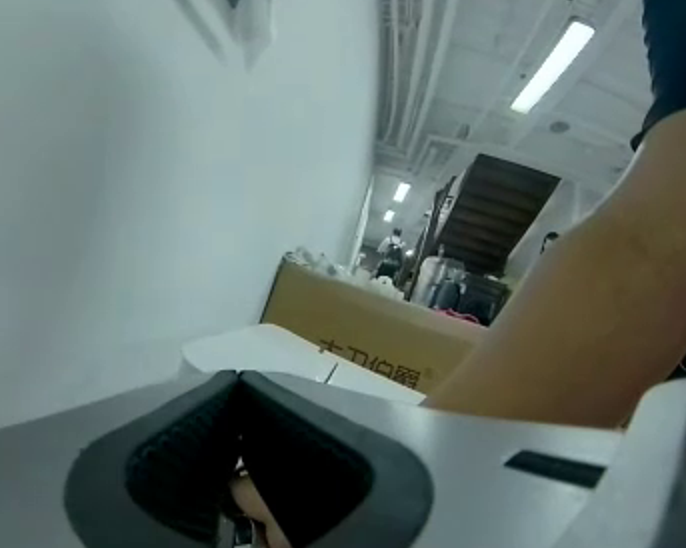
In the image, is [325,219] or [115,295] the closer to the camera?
[115,295]

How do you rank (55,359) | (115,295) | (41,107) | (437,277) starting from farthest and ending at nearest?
1. (437,277)
2. (115,295)
3. (55,359)
4. (41,107)

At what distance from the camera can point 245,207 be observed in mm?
604

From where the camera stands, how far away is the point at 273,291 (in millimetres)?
1016

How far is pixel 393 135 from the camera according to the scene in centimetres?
347.8

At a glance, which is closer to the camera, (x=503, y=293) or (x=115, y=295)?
(x=115, y=295)

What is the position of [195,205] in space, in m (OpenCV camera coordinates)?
(-0.225, -0.105, 0.419)

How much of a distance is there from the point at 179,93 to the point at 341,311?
0.799 m

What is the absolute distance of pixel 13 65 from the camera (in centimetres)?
9.8

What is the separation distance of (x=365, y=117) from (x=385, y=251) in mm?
3468

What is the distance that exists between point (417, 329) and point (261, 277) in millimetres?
500

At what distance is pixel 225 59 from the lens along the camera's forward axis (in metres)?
0.355

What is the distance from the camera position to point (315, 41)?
2.242ft

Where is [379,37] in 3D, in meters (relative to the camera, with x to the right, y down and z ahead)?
(0.355, -1.584, 1.771)

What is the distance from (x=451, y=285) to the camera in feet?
11.939

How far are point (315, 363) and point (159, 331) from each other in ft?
0.943

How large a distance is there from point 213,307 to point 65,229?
1.403ft

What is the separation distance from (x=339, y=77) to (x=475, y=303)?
9.471 feet

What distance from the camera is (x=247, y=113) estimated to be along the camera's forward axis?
0.476 metres

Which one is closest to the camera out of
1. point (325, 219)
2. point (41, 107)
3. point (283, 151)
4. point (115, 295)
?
point (41, 107)

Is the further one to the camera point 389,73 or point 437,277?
point 437,277

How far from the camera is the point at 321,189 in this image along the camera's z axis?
4.225 feet

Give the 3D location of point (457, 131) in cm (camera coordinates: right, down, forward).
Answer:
(141.5, -160.2, 342.3)
